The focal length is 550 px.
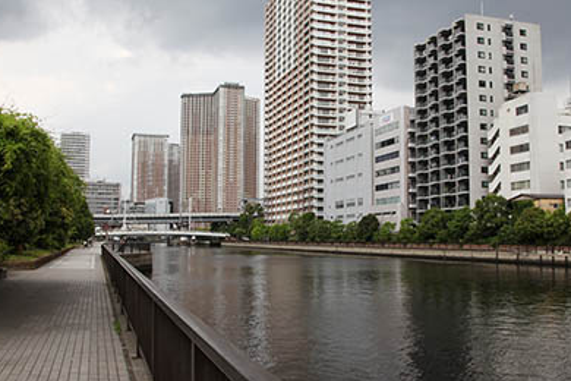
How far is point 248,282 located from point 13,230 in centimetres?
1448

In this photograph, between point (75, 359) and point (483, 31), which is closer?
point (75, 359)

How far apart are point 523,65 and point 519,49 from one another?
239 centimetres

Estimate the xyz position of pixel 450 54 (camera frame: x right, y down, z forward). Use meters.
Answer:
(23.58, -19.35, 78.78)

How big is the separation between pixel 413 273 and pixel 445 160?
124 feet

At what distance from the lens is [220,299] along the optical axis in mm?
27478

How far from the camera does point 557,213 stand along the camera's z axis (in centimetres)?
5193

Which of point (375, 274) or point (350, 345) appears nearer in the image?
point (350, 345)

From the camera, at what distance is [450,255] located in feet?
198

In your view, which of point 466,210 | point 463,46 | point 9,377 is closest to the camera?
point 9,377

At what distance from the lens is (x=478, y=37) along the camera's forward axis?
76487mm

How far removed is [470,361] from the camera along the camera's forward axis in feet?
48.0

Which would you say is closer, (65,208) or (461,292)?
(461,292)

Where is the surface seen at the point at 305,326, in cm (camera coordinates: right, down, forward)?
(71, 479, 1963)

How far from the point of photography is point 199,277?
41.1 meters

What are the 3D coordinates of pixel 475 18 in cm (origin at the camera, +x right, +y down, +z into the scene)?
(2643, -2394, 7666)

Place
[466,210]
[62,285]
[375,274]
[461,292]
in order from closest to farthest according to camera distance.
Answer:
[62,285], [461,292], [375,274], [466,210]

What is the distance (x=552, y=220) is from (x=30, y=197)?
49.6 meters

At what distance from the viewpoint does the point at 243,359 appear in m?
2.65

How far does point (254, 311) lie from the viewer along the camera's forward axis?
2340 cm

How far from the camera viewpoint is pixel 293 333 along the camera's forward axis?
18286 mm

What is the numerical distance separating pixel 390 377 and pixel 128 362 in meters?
7.39

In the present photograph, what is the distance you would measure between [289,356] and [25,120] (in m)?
8.87
